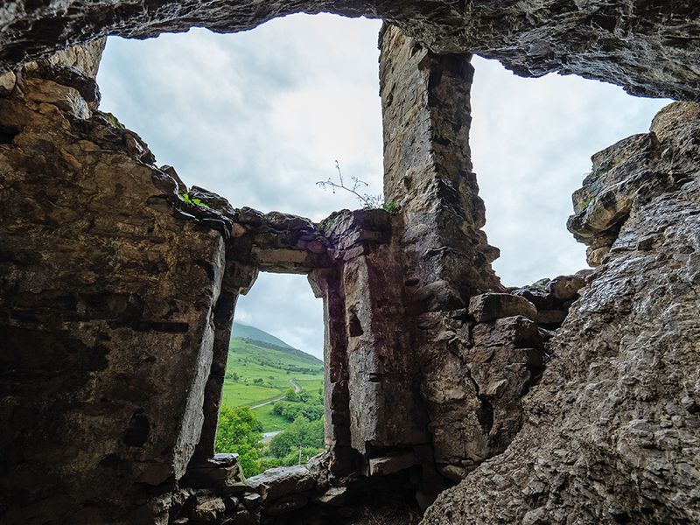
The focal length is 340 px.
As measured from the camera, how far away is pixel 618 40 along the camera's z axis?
206cm

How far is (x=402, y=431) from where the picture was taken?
275 centimetres

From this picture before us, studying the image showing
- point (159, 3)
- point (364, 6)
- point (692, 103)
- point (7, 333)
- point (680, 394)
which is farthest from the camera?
point (692, 103)

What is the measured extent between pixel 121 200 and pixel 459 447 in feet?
10.2

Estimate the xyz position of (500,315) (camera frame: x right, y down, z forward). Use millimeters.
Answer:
(1178, 416, 2672)

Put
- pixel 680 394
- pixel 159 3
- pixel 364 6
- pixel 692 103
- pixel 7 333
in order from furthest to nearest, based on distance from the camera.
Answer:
pixel 692 103 > pixel 364 6 > pixel 7 333 > pixel 159 3 > pixel 680 394

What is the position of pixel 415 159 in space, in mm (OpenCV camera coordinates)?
(729, -1150, 3805)

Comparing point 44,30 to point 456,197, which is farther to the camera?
point 456,197

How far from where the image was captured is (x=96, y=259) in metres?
2.32

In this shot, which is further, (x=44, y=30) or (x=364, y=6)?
(x=364, y=6)

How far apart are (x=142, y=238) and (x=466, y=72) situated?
392 centimetres

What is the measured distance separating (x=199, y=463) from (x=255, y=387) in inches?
558

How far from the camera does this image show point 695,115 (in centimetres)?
246

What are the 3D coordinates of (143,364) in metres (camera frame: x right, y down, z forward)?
(-1.33, 0.66, 2.19)

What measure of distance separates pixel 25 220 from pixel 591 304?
3.46m

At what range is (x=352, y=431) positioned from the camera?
297 centimetres

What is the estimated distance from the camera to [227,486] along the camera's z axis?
8.25 ft

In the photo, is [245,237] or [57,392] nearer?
[57,392]

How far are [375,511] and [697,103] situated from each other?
3.95 metres

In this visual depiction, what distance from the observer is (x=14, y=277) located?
2.08 m

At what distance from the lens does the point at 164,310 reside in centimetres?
236

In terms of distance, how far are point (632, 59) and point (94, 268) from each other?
3.78 metres

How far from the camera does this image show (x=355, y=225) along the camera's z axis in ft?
11.4
